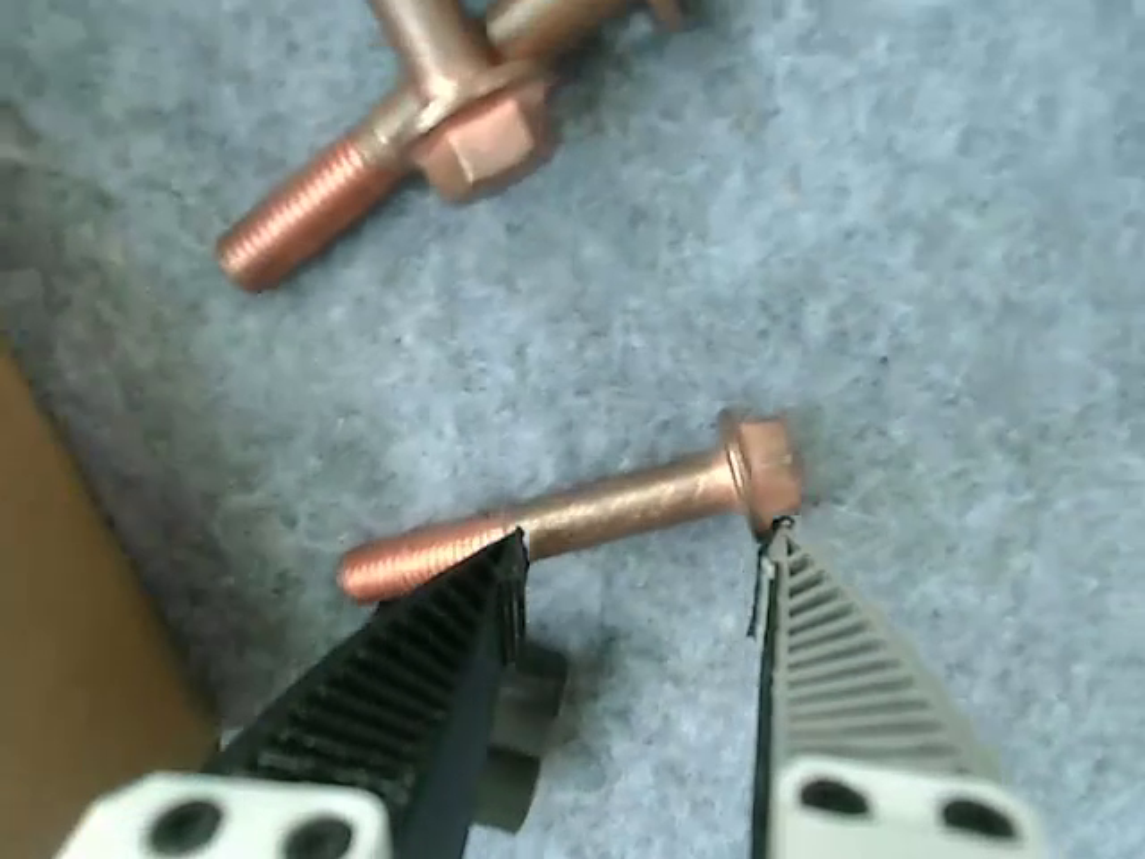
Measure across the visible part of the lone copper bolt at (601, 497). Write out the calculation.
Physical size ≈ 6.6 cm
Endpoints: (396, 535), (799, 461)
Size in the image = √((799 - 396)² + (535 - 461)²) = 410 px
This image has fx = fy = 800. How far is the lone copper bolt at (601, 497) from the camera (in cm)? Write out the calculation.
Depth = focal length · physical size / size in the image = 800 · 6.6 / 410 = 12.9 cm
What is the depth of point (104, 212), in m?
0.114
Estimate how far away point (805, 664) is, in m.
0.095
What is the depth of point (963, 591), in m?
0.143
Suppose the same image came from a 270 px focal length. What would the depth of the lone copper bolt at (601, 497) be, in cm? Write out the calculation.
Depth = focal length · physical size / size in the image = 270 · 6.6 / 410 = 4.3 cm
